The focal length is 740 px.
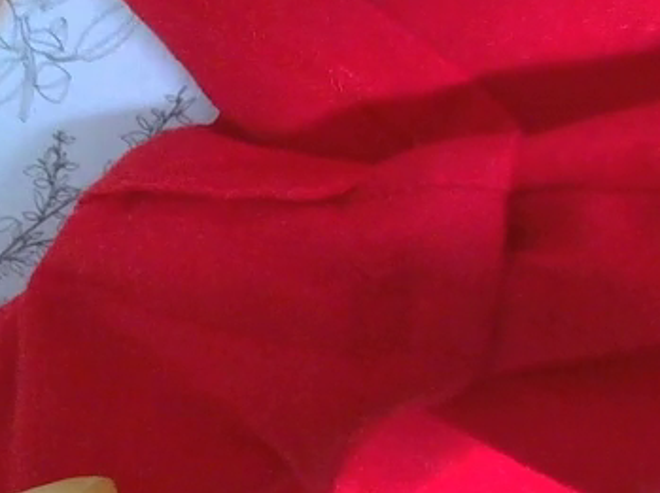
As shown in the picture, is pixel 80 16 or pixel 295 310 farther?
pixel 80 16

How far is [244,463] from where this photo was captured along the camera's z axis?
0.446 feet

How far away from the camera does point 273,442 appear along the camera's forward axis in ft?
0.44

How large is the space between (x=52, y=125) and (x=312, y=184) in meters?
0.08

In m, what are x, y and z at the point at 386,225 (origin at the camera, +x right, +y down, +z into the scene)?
(0.010, -0.004, 0.133)

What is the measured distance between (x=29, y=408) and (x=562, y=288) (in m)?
0.10

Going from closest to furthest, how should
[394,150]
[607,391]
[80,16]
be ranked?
[607,391], [394,150], [80,16]

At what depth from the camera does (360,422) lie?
13.4 centimetres

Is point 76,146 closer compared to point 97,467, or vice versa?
point 97,467

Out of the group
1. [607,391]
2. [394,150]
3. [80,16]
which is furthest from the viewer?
[80,16]

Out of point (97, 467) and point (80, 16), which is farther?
point (80, 16)

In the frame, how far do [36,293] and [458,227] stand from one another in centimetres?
8.1

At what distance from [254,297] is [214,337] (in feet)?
0.04

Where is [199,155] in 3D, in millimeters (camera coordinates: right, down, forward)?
(-25, -18, 148)

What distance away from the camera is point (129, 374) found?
0.462 feet

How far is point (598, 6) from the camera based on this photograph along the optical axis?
0.15 m

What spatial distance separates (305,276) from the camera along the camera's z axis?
0.443 feet

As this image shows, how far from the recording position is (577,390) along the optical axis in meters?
0.13

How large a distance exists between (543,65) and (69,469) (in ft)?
0.40

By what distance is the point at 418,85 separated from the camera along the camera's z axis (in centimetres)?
15.2

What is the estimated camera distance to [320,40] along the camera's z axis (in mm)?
154

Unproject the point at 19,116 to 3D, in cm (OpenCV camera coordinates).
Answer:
(-7.5, -3.2, 18.6)

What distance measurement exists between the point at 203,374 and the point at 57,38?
96 millimetres
